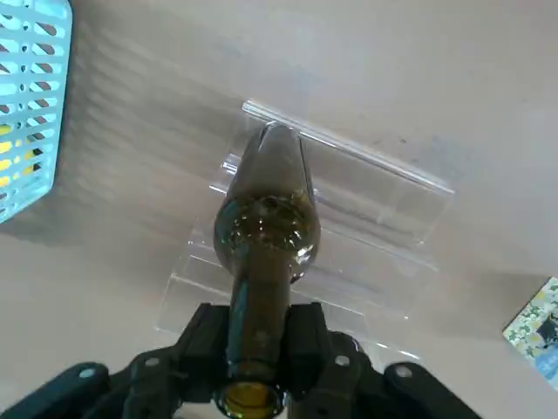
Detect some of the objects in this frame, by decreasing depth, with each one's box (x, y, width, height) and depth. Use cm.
floral patterned box: [503, 278, 55, 112], 50.0 cm
clear acrylic rack: [158, 101, 297, 241], 46.8 cm
yellow object: [0, 141, 12, 13], 33.1 cm
light blue plastic basket: [0, 0, 71, 223], 32.8 cm

